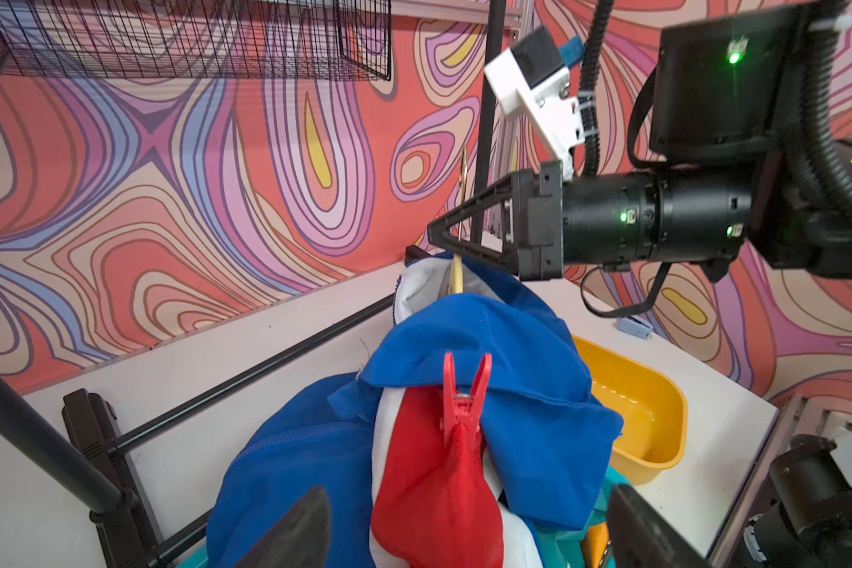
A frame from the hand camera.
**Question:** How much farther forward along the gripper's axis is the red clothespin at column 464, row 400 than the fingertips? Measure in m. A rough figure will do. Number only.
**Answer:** 0.09

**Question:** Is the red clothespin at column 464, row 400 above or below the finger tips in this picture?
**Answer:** above

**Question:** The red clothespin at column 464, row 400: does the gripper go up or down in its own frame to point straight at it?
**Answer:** down

